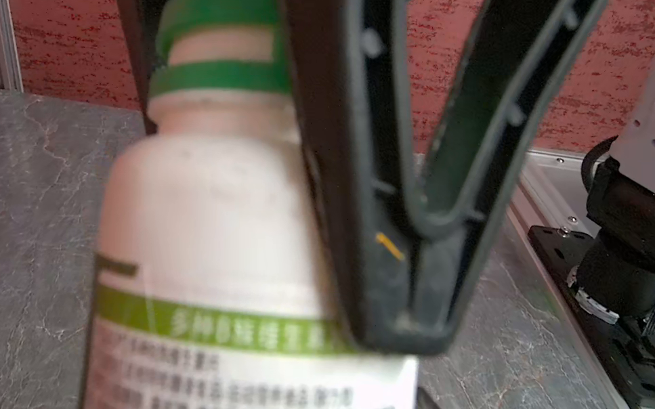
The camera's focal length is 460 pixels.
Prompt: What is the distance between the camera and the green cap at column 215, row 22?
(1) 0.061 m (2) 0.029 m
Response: 1

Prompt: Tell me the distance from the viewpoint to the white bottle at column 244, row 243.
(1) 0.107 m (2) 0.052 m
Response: 2

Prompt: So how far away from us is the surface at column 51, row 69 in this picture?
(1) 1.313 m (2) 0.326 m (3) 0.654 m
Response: 3

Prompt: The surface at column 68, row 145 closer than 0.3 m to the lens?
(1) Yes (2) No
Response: 2

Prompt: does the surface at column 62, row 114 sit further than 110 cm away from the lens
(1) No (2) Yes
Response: 1

